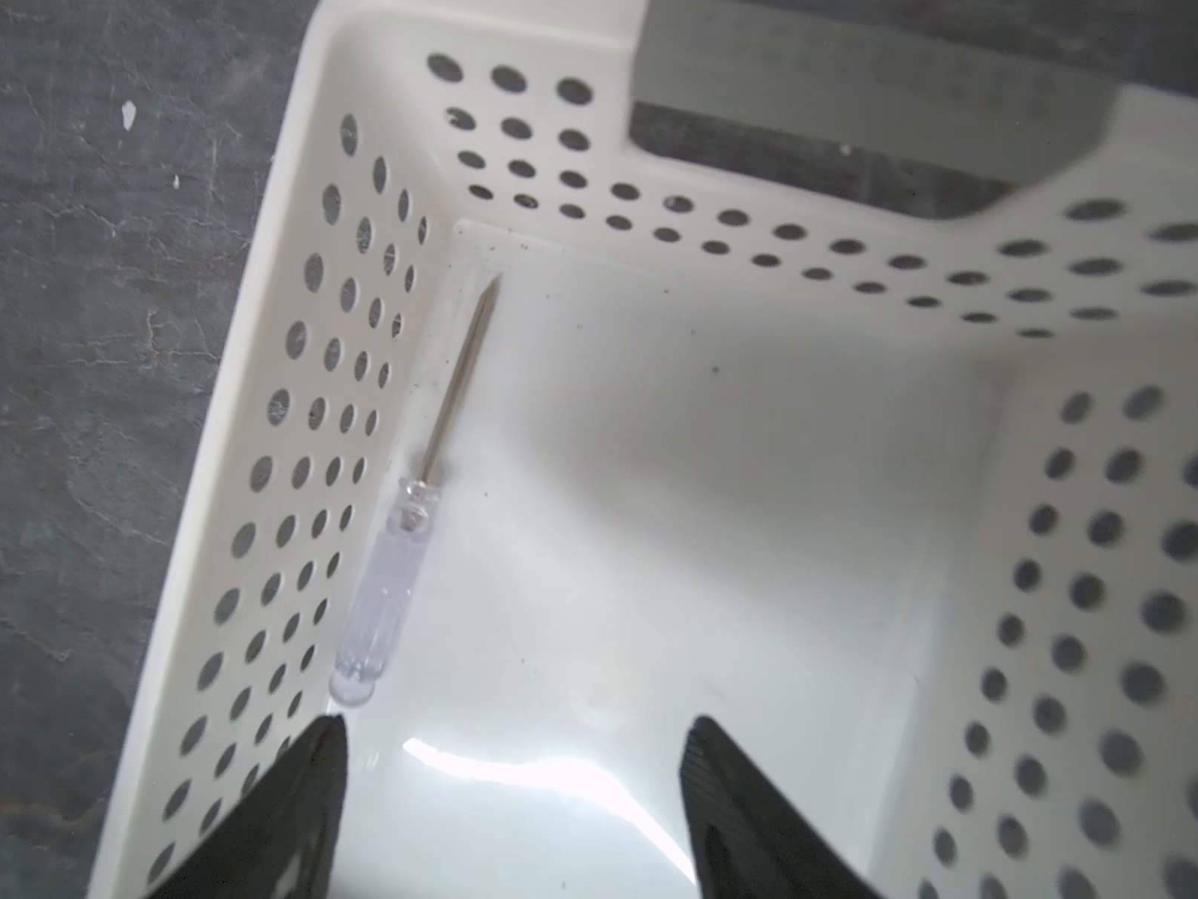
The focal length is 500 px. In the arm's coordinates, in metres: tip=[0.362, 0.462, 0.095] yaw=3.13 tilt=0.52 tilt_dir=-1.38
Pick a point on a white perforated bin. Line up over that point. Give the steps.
White perforated bin: pixel (683, 467)
Spot straight below the gripper: (561, 618)
Gap right in the image ≈ 0.040 m
Gap up in the image ≈ 0.048 m
Image right, in the arm's axes = (cos(yaw), sin(yaw)) = (cos(3.13), sin(3.13)) = (-1.000, 0.012)
Image up, in the arm's axes = (-sin(yaw), cos(yaw)) = (-0.012, -1.000)
Move = gap right * image right + gap up * image up = 0.040 * (-1.000, 0.012) + 0.048 * (-0.012, -1.000) = (-0.041, -0.048) m
Target = tip + move = (0.362, 0.462) + (-0.041, -0.048) = (0.321, 0.414) m
Distance to move = sqrt((-0.041)^2 + (-0.048)^2) = 0.063 m
Already lined up (within 0.02 m)? 0.063 >= 0.02, so no
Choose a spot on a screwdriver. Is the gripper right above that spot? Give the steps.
Screwdriver: pixel (396, 561)
Spot straight below the gripper: (561, 618)
Gap right in the image ≈ -0.059 m
Gap up in the image ≈ 0.017 m
Image right, in the arm's axes = (cos(yaw), sin(yaw)) = (cos(3.13), sin(3.13)) = (-1.000, 0.012)
Image up, in the arm's axes = (-sin(yaw), cos(yaw)) = (-0.012, -1.000)
Move = gap right * image right + gap up * image up = -0.059 * (-1.000, 0.012) + 0.017 * (-0.012, -1.000) = (0.059, -0.018) m
Target = tip + move = (0.362, 0.462) + (0.059, -0.018) = (0.421, 0.444) m
Distance to move = sqrt(0.059^2 + (-0.018)^2) = 0.062 m
Lined up (within 0.02 m)? 0.062 >= 0.02, so no
